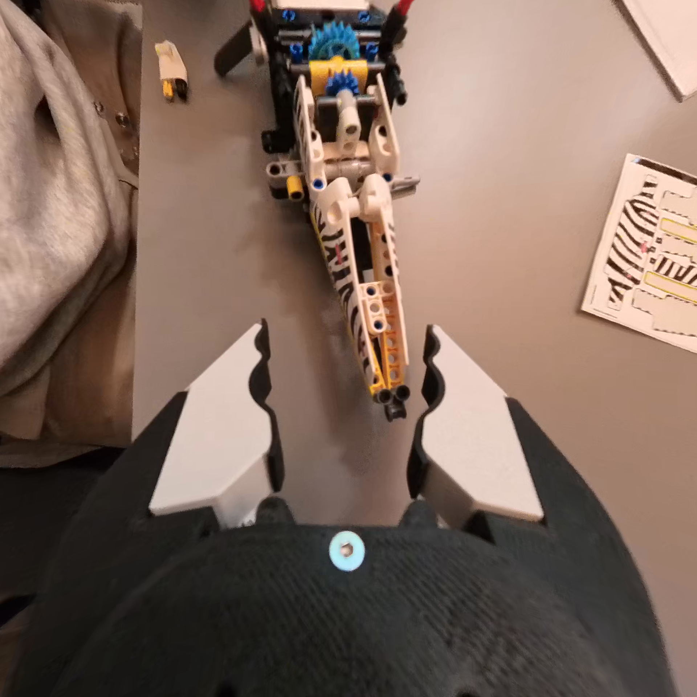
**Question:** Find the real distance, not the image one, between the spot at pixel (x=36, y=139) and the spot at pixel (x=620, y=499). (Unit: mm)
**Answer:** ~422 millimeters

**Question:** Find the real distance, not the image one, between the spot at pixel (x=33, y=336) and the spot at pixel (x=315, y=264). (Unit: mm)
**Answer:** ~221 millimeters

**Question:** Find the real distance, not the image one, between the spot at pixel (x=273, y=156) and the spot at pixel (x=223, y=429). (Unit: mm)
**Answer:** ~173 millimeters

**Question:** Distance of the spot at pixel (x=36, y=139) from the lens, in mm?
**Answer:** ~185 millimeters

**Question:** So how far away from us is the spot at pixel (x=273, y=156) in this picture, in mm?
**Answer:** ~179 millimeters

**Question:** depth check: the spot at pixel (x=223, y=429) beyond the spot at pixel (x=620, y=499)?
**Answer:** no

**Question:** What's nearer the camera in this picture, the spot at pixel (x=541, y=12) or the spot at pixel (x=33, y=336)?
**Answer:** the spot at pixel (x=541, y=12)

